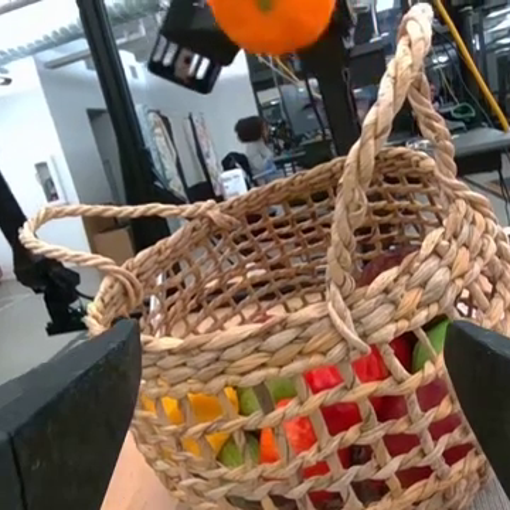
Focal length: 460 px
Q: Which direction along each gripper axis, and how far, to get the fingertips on the fruit at (206, 404)? Tell me briefly.
A: Approximately 1.4 in to the left, 3.4 in down and 3.3 in forward.
